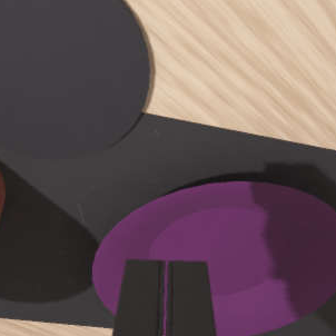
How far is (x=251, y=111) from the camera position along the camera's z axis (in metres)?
0.230

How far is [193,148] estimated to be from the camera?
0.242 meters

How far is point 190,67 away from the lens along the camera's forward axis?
21.3cm

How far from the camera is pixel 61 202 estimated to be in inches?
10.35

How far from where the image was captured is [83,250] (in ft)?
0.956

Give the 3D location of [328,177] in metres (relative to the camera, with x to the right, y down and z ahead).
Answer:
(0.092, 0.006, 0.259)

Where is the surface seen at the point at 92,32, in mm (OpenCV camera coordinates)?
(-31, -56, 196)

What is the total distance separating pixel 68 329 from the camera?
1.173 feet

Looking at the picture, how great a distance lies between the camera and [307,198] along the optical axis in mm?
240

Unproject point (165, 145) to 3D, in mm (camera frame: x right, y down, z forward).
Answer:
(-1, -12, 240)

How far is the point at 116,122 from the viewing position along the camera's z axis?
0.737 feet

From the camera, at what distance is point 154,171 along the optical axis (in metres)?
0.251
